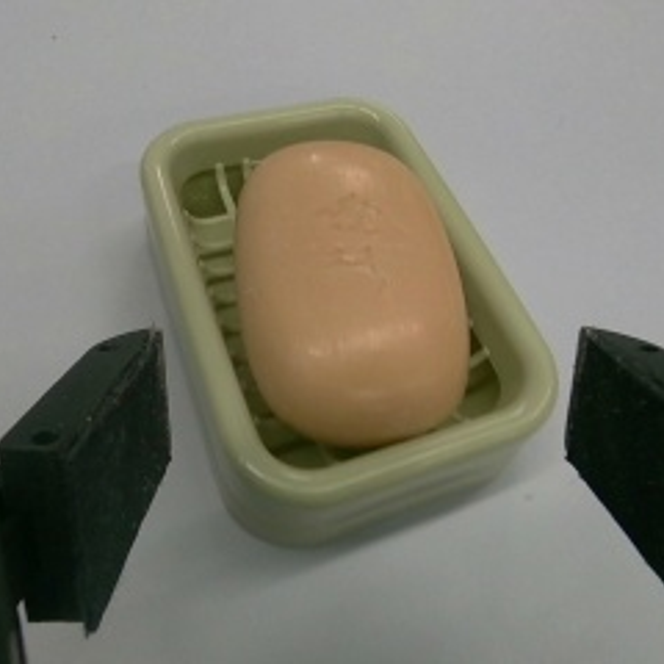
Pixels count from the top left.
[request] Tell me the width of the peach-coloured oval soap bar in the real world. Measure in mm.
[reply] 54
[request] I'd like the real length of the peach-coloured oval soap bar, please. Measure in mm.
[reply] 80
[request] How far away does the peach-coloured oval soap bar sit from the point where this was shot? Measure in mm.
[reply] 139
